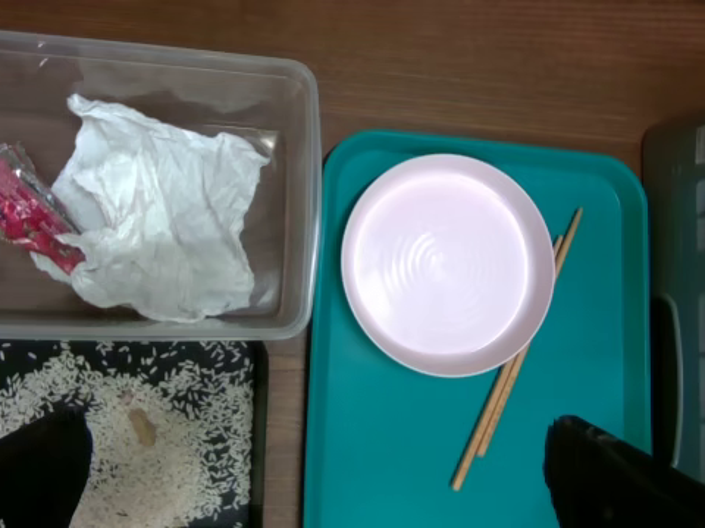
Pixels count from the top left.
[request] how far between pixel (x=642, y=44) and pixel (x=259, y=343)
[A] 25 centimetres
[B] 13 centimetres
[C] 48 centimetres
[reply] [C] 48 centimetres
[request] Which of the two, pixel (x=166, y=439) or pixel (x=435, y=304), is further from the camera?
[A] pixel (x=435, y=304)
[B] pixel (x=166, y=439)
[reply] [A] pixel (x=435, y=304)
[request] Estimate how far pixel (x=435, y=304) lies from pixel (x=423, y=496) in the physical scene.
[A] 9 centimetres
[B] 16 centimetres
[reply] [B] 16 centimetres
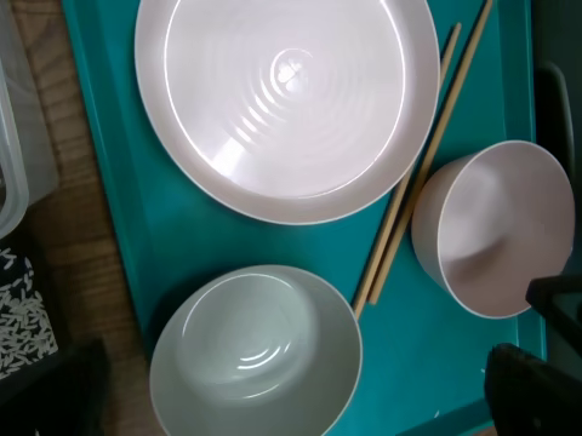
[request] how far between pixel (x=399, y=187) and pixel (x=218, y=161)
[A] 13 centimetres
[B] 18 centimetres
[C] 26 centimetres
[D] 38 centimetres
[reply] [A] 13 centimetres
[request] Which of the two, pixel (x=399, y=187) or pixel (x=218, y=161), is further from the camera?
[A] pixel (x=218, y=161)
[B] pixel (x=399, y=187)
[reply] [B] pixel (x=399, y=187)
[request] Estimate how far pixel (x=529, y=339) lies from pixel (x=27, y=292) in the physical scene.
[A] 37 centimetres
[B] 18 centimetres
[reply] [A] 37 centimetres
